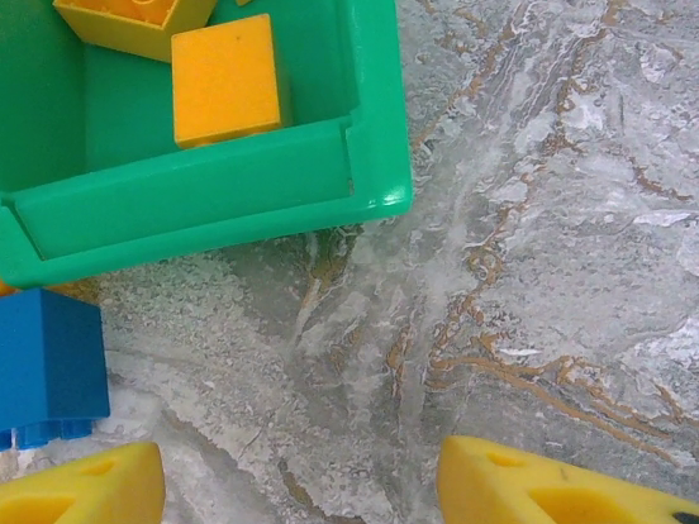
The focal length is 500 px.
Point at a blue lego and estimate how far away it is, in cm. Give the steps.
Position in the image: (27, 363)
Edge pixels: (15, 293), (32, 447)
Apparent span = sqrt((32 - 15)**2 + (447 - 293)**2) = 155 px
Physical span ~ 4.4 cm
Distance = focal length * physical span / apparent span = 500 * 4.4 / 155 = 14.2 cm
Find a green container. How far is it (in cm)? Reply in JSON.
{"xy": [207, 206], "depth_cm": 13.2}
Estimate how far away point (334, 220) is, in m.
0.134
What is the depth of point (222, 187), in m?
0.130
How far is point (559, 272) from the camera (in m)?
0.146
